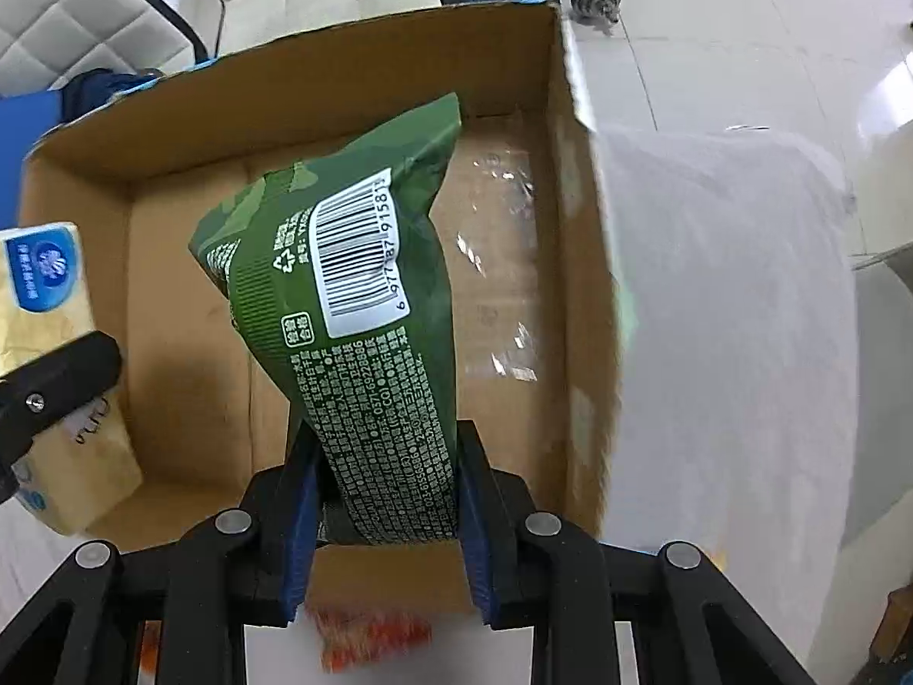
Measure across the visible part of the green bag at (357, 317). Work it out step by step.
Actual size ≈ 4.4 cm
Endpoints: (232, 316), (451, 318)
Size in pixels = √((451 − 232)² + (318 − 316)²) = 219 px
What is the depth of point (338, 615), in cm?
26.6
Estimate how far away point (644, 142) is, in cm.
23.7
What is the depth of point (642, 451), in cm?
22.7
